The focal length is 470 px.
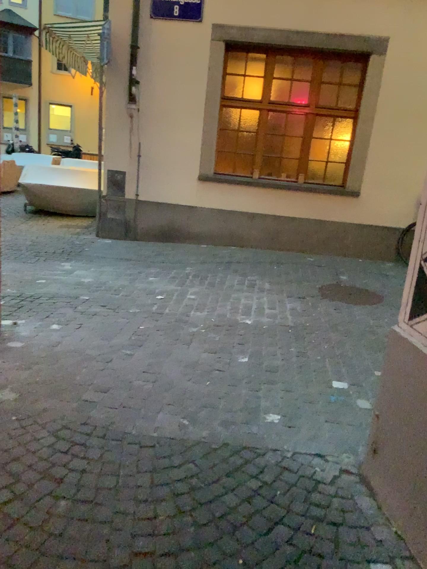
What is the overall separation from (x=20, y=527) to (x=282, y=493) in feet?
3.38

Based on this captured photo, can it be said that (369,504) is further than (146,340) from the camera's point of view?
No

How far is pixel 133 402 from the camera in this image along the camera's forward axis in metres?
2.65

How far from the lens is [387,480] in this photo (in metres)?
1.88

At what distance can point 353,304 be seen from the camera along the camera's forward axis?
16.1ft

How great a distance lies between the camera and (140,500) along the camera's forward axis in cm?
189

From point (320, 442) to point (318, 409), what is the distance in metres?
0.34

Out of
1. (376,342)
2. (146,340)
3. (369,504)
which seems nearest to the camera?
(369,504)

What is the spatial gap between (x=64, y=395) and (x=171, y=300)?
2133 millimetres

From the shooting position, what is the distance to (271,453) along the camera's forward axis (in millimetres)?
2273

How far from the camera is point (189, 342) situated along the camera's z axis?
11.9 feet

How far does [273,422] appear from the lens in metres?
2.55

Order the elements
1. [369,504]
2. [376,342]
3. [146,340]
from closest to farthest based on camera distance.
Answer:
[369,504] → [146,340] → [376,342]

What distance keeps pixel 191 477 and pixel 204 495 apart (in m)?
0.12

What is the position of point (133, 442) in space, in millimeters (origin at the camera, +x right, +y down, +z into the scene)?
(-381, 790, 2273)

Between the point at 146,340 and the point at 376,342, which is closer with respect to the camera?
the point at 146,340

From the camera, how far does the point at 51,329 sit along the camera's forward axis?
3.62 m

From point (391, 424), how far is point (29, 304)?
10.8ft

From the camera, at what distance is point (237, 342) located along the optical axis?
145 inches

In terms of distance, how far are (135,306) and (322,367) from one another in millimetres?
1856

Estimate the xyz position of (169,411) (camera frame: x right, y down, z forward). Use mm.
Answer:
(-239, 730, 2592)

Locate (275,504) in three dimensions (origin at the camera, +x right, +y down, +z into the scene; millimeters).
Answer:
(257, 924, 1928)
